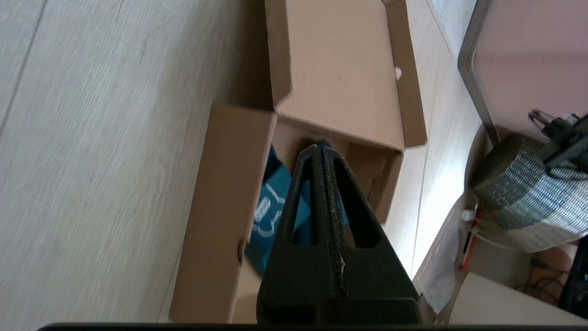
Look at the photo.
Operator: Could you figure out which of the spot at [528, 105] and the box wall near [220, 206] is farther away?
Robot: The farther one is the spot at [528, 105].
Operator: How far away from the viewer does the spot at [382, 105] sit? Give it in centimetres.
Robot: About 47.4 centimeters.
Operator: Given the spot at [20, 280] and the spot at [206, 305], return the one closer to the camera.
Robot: The spot at [20, 280] is nearer the lens.
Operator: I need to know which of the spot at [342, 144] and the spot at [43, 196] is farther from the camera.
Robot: The spot at [342, 144] sits farther back.
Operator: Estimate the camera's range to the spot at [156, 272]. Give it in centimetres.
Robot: I'd say 33.9 centimeters.
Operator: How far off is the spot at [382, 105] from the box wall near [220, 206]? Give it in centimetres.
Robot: approx 30.2 centimeters
